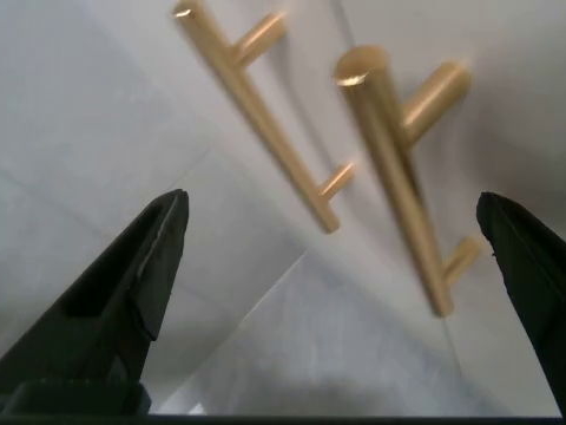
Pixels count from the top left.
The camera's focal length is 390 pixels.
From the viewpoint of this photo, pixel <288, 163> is 0.19 m away.
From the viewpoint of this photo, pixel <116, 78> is 0.49 m away.
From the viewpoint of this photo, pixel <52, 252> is 0.57 m away.
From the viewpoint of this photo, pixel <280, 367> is 0.79 m away.
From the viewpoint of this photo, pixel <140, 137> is 0.54 m away.
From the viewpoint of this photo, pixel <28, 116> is 0.47 m away.
